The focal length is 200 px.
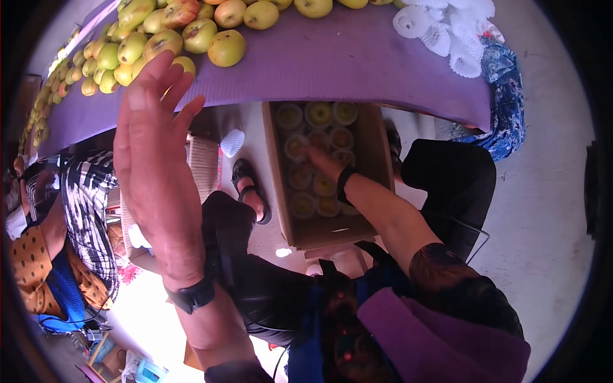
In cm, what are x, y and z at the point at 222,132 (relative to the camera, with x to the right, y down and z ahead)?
(-29.3, -21.6, 67.8)

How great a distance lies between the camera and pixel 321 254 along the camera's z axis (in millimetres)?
697

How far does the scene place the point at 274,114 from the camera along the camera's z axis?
0.563 meters

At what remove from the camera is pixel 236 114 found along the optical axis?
67.9 cm

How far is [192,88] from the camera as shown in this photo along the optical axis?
0.812 feet

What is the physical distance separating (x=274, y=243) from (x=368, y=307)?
0.576m

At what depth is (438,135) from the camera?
700 mm

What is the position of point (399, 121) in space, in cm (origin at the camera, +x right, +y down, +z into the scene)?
(41.7, -28.7, 71.2)

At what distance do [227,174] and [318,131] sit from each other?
0.356 meters

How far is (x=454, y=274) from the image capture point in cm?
14.8

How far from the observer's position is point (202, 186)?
46.8 centimetres

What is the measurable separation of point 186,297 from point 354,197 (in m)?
0.342

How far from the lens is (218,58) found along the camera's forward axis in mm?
220

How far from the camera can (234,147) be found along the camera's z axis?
2.122 feet

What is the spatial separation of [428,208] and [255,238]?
57.8cm

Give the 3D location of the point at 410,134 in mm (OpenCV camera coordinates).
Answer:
(464, -232, 710)
